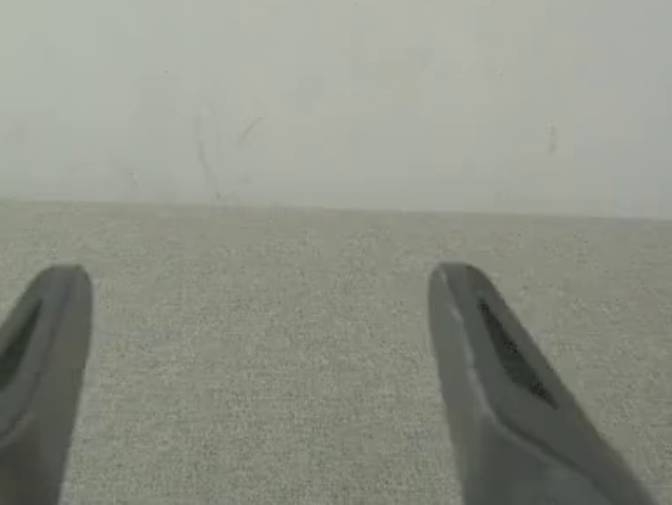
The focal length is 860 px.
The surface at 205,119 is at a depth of 651 millimetres.
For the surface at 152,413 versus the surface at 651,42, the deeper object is the surface at 651,42.
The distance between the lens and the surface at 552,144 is 658 millimetres.
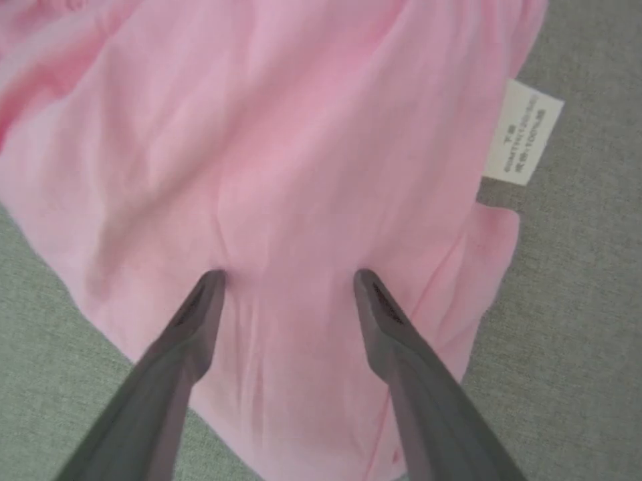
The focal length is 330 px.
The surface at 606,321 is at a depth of 156 millimetres.
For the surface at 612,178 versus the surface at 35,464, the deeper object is the surface at 612,178.
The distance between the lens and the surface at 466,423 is 59 millimetres.
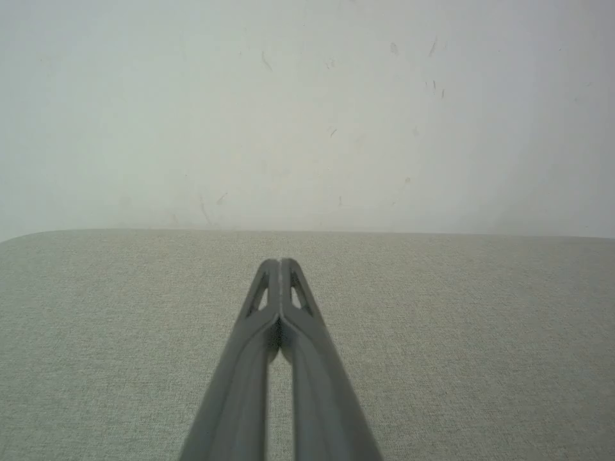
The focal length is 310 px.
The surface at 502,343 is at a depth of 273 millimetres.
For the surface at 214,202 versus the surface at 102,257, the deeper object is the surface at 214,202.
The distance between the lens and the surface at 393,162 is 598 millimetres.
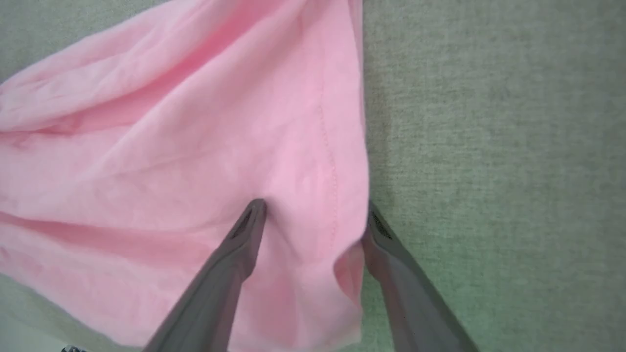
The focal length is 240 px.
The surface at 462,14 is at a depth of 87 millimetres.
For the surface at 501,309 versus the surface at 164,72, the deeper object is the surface at 164,72.
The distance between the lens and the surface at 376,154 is 95 millimetres.
